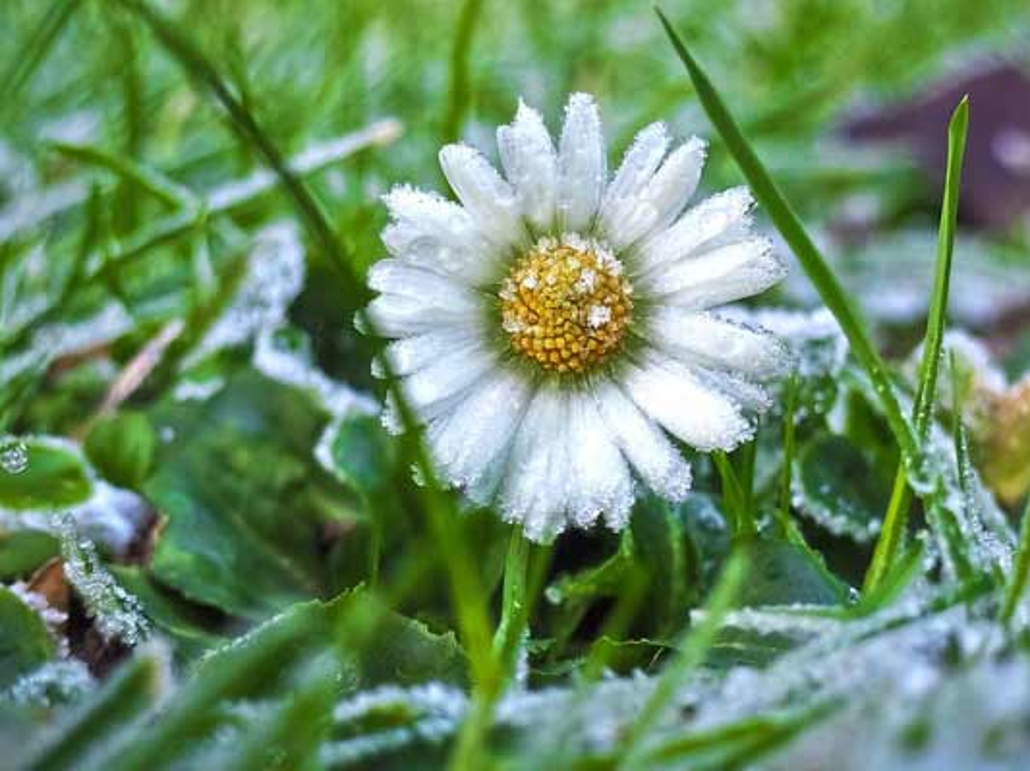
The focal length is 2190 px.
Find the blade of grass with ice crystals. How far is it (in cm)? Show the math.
Pixel: (932, 339)
Edges: (882, 578), (967, 95)
Apparent span = sqrt((967 - 882)**2 + (578 - 95)**2) = 490 px
Real span ~ 2.7 cm
Distance from the camera = focal length * real span / apparent span = 2190 * 2.7 / 490 = 12.1 cm
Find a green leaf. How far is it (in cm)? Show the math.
Pixel: (240, 497)
Edges: (240, 373), (240, 613)
Apparent span = 613 - 373 = 240 px
Real span ~ 1.6 cm
Distance from the camera = focal length * real span / apparent span = 2190 * 1.6 / 240 = 14.6 cm
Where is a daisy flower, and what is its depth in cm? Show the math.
Pixel: (572, 319)
Edges: (534, 111), (607, 524)
Apparent span = sqrt((607 - 534)**2 + (524 - 111)**2) = 419 px
Real span ~ 2.3 cm
Distance from the camera = focal length * real span / apparent span = 2190 * 2.3 / 419 = 12.0 cm
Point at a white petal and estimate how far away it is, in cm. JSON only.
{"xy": [540, 468], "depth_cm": 11.8}
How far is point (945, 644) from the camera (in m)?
0.107
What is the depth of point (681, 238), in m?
0.120
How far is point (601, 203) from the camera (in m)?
0.121
